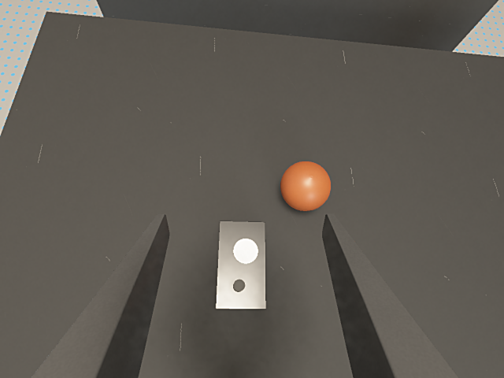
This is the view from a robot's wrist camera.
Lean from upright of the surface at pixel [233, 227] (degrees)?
90
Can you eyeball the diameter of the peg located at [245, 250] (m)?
0.025
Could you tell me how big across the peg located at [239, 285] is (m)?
0.011
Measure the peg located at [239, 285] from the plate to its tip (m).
0.024
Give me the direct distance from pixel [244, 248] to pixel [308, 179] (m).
0.098
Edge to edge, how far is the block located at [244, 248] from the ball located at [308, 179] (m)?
0.036
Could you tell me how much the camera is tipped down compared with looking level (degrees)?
70
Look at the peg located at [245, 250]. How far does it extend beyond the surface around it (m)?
0.008
